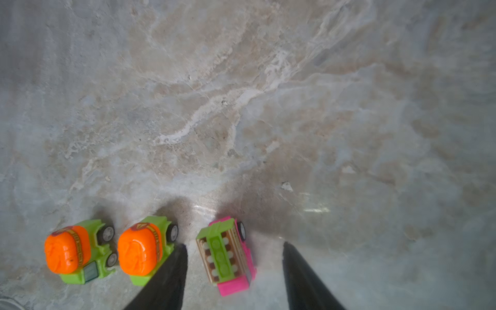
Question: How much does the wrist need to advance for the fingertips to be even with the little pink plastic truck at <225, 257>? Tell me briefly.
Answer: The little pink plastic truck at <225, 257> is 0.7 cm ahead.

Question: Which horizontal and vertical shift centers the end effector on the little pink plastic truck at <225, 257>? Tell me briefly.
Answer: Just 0.4 cm left and 1.4 cm down.

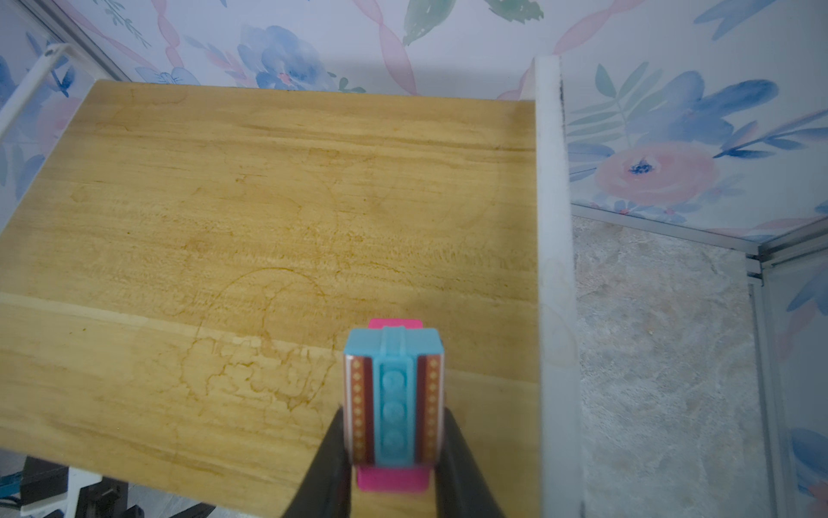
Question: Which horizontal and vertical shift centers the end effector on the blue-topped pink truck at <393, 394>? Tell me briefly.
Answer: Just 0.1 cm right and 2.9 cm up.

